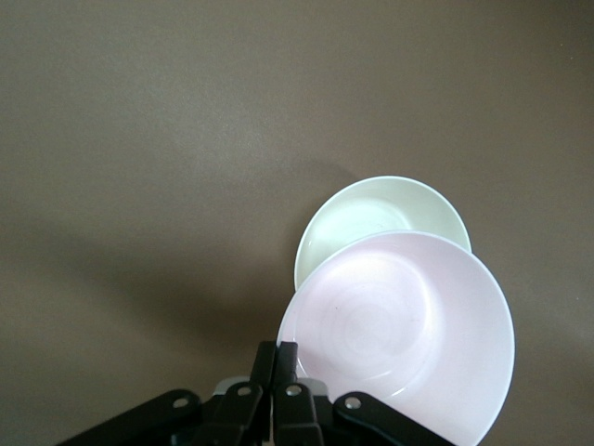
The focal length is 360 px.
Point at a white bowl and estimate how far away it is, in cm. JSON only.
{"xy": [376, 204], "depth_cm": 25.3}
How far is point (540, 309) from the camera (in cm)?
30.0
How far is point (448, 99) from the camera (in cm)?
27.1
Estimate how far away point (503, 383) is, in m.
0.160
